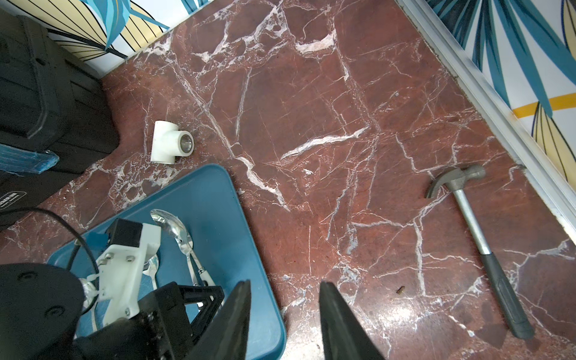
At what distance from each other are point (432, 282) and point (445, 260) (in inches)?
1.16

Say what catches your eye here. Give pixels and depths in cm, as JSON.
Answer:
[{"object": "hammer", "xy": [480, 243], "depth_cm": 22.7}, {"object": "white pipe tee", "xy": [169, 142], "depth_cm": 30.8}]

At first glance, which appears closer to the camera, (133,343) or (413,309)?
(133,343)

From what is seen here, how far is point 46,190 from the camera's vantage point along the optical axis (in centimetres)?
37.4

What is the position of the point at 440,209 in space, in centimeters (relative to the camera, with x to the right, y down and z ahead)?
(19.5, 3.7, 25.0)

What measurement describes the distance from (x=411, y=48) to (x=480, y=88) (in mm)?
111

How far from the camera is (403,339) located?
0.779 feet

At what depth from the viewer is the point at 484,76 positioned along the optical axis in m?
0.306

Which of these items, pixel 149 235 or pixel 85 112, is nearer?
pixel 149 235

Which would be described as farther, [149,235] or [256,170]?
[256,170]

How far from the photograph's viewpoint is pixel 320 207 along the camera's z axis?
11.08 inches

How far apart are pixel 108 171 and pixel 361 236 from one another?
1.465 feet

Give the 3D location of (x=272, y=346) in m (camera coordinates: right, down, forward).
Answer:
(-0.014, 0.205, 0.263)

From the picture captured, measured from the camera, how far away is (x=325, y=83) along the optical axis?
308mm

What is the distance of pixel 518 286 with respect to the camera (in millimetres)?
223

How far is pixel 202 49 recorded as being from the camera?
369 millimetres

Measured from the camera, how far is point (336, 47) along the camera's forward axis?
313mm

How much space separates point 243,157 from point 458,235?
299 mm
